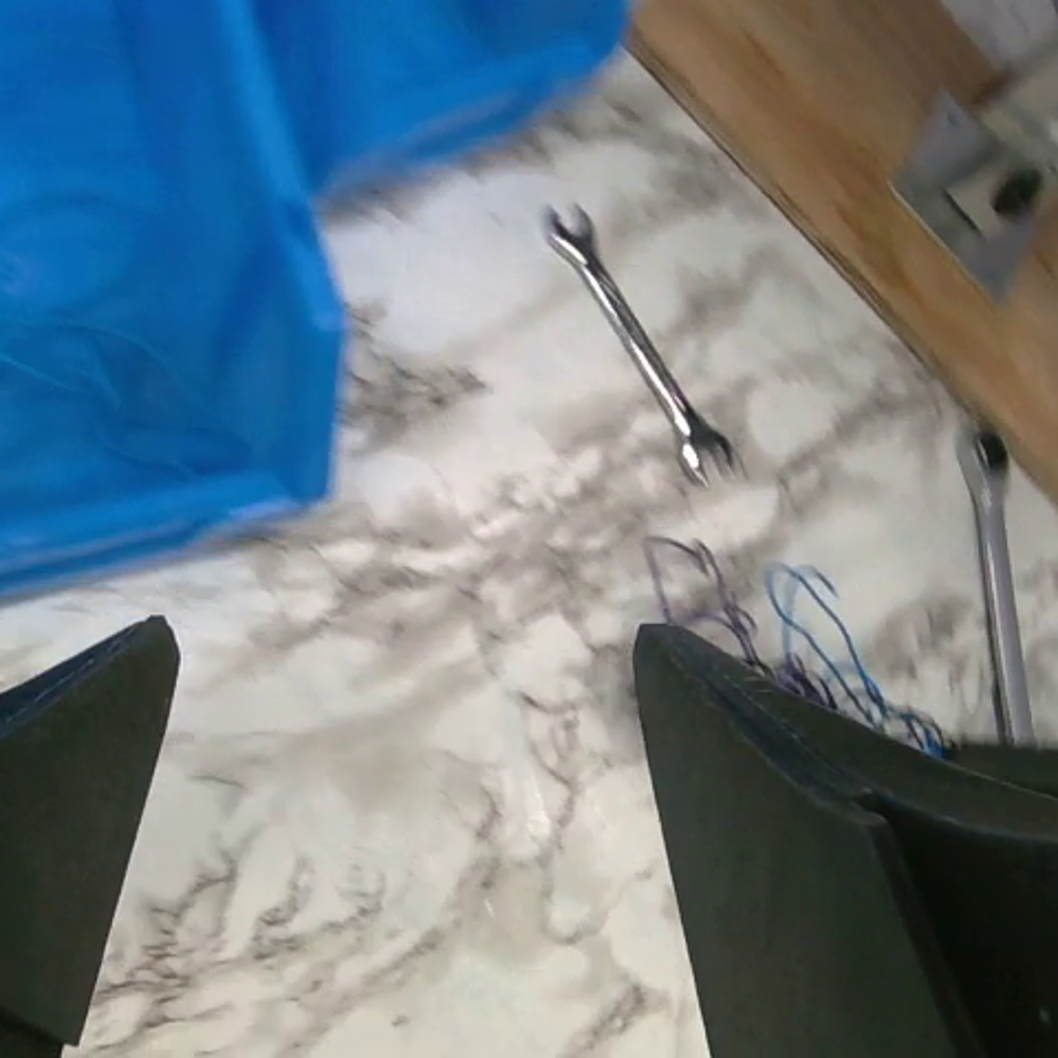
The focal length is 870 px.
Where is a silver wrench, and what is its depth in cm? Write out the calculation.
Location: (702, 450)
Endpoints: (569, 223), (714, 467)
Span in the image = √((714 - 569)² + (467 - 223)²) = 284 px
Physical span ≈ 13.5 cm
Distance = focal length × physical span / span in the image = 870 × 13.5 / 284 = 41.4 cm
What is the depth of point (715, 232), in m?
0.446
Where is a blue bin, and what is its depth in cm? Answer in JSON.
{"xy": [40, 318], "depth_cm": 30.3}
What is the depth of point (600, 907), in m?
0.352
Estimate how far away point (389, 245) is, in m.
0.368
